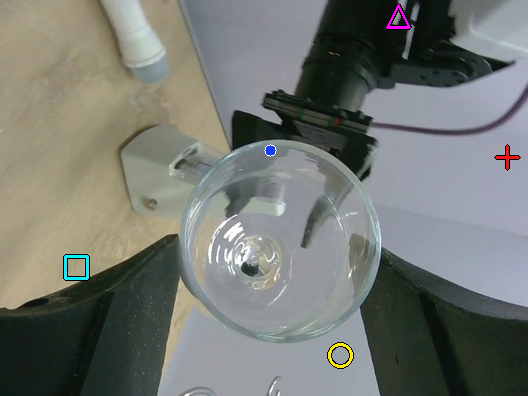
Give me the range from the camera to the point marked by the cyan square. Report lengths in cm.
37.7 cm
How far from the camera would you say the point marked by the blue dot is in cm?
15.3 cm
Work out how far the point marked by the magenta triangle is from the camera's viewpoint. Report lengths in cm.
25.8 cm
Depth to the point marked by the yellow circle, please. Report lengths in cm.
67.2 cm
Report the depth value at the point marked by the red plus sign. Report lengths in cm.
56.0 cm
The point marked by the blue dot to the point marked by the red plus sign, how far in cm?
58.3 cm
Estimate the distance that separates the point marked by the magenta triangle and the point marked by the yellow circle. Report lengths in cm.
62.5 cm
